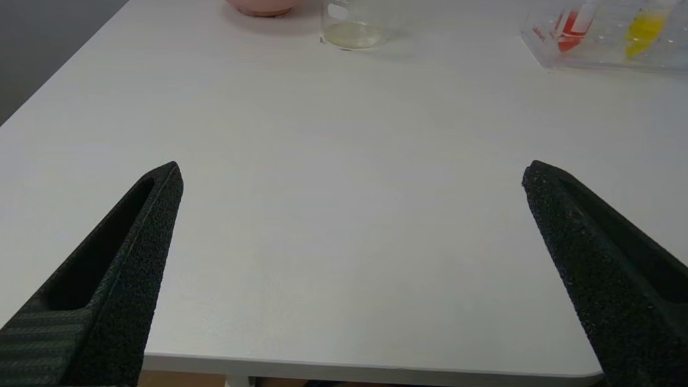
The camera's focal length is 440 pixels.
**Question:** Tell me the distance between the camera and the spot at (x=482, y=306). Report lengths in cm.
**Answer:** 25.0

**Question:** Tell me the distance between the camera and the spot at (x=449, y=114). Report lengths in cm.
**Answer:** 38.8

**Question:** Tell me the distance between the camera and the spot at (x=599, y=36). Report lengths in cm.
**Answer:** 46.2

**Question:** Tell me the distance between the camera and the spot at (x=612, y=67). Report lengths in cm.
**Answer:** 46.6

**Question:** Tell me the distance between the camera and the spot at (x=345, y=210). Report lengths in cm.
**Answer:** 29.5

**Question:** Tell me the distance between the camera and the spot at (x=682, y=314). Report lengths in cm.
**Answer:** 7.3

**Question:** What's the 3D distance the spot at (x=345, y=210) to the spot at (x=449, y=114)? Report lengths in cm.
**Answer:** 15.4

**Question:** What is the distance between the camera and the spot at (x=342, y=185)? Report lengths in cm.
**Answer:** 31.4

